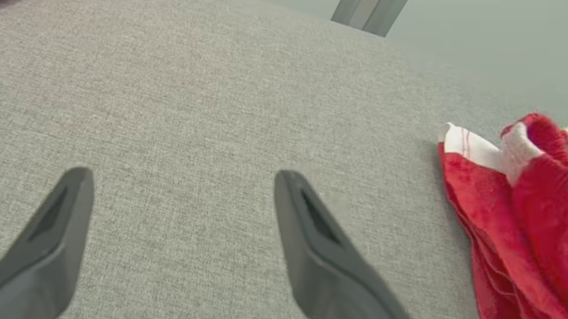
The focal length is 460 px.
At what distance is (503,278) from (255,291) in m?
0.123

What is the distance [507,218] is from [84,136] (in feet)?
0.734

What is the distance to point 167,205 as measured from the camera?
208 millimetres

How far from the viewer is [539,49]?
837mm

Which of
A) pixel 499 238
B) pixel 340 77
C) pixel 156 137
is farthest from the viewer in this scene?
pixel 340 77

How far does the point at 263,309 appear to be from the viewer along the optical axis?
194 mm

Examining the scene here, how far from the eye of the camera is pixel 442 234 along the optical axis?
0.879 feet

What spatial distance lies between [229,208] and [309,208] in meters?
0.131

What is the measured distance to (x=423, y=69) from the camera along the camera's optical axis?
0.435 metres

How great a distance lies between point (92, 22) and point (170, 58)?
6.3cm

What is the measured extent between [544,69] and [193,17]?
0.714m

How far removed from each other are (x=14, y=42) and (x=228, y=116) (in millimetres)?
139

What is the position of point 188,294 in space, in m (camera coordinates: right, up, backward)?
(-0.039, -0.056, -0.184)

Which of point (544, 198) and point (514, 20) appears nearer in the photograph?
point (544, 198)

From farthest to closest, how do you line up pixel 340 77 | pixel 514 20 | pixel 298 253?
pixel 514 20, pixel 340 77, pixel 298 253

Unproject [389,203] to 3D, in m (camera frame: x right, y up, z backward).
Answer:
(0.056, -0.024, -0.269)

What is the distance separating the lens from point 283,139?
274 millimetres

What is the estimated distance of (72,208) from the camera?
0.082 m

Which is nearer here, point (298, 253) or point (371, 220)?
point (298, 253)

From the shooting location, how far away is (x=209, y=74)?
29.4 cm

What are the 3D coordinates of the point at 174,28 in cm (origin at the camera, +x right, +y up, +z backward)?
(-7.9, 9.7, -32.3)

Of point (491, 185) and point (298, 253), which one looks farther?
point (491, 185)

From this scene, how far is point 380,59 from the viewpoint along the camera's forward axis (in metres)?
0.417
